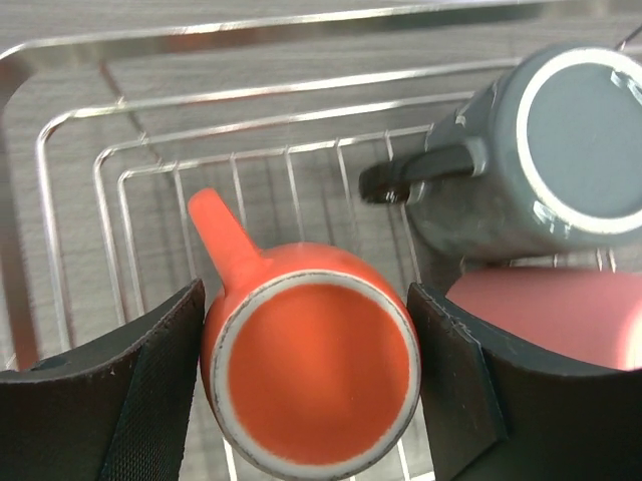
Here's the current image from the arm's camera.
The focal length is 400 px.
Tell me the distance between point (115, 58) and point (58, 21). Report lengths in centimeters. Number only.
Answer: 14.9
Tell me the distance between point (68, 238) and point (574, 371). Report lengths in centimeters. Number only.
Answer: 24.0
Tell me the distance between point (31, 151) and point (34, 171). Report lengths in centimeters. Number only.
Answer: 1.2
